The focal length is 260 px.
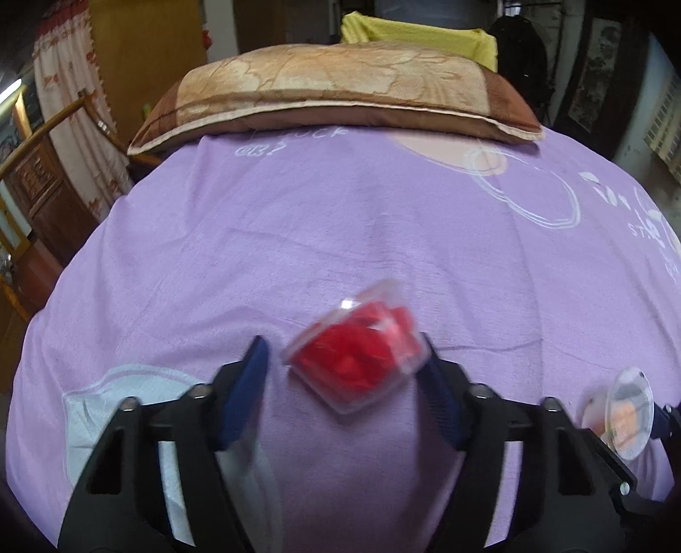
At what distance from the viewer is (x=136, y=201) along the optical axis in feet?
0.640

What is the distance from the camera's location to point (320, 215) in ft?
0.576

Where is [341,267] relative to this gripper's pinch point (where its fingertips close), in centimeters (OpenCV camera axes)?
(0.1, -3.8, 1.7)

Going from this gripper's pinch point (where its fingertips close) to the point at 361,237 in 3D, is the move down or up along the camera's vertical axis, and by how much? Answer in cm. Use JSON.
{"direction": "up", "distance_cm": 5.7}

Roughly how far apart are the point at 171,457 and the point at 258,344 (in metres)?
0.074

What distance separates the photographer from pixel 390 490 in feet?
0.254

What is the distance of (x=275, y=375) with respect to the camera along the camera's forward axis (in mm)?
110

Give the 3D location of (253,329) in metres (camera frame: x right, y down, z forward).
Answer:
(-0.044, 0.028, 0.124)

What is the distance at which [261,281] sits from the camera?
0.465ft

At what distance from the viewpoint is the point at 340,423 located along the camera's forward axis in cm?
9.7

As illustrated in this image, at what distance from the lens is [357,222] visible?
0.558ft

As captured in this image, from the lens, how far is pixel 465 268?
0.477ft

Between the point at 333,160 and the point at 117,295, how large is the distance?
0.209m

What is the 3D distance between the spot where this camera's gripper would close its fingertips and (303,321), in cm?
2.2

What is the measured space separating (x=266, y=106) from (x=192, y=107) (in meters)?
0.100

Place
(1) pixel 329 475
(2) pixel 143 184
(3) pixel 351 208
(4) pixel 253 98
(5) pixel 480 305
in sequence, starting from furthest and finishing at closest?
(4) pixel 253 98
(2) pixel 143 184
(3) pixel 351 208
(5) pixel 480 305
(1) pixel 329 475

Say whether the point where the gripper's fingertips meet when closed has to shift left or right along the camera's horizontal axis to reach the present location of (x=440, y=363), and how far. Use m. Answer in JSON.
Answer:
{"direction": "right", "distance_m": 0.039}

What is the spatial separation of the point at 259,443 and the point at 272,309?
0.068m

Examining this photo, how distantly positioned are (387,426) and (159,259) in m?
0.174

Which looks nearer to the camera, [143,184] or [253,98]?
[143,184]

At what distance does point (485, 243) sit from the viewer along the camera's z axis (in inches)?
6.26

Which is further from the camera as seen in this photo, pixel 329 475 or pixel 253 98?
pixel 253 98

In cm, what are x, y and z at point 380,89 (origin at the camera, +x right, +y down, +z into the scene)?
(4.4, -20.8, 24.1)

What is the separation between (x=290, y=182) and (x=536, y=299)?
0.652 feet

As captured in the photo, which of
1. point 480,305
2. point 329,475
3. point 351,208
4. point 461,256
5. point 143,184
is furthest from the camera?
point 143,184

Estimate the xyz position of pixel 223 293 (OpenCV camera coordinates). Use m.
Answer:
(-0.066, 0.012, 0.137)
